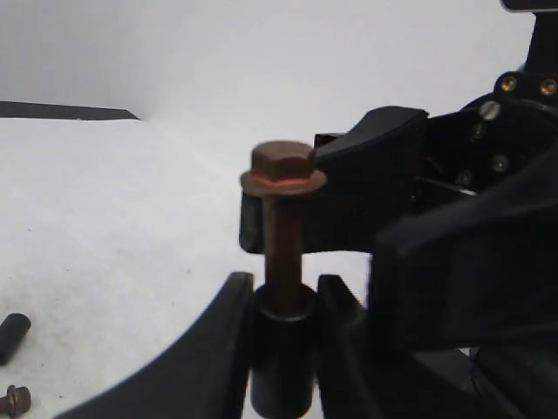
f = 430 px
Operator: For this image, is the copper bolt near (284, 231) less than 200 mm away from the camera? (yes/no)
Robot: Yes
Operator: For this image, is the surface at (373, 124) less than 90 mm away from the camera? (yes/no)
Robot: No
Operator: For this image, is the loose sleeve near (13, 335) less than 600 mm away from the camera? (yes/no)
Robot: Yes
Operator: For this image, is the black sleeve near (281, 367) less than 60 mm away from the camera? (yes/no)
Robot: No
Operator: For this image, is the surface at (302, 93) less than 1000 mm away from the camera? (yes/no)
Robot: Yes
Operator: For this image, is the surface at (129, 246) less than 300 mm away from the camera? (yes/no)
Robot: No
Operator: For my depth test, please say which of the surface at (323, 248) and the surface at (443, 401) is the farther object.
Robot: The surface at (323, 248)
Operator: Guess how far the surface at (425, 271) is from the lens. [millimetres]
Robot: 75 mm
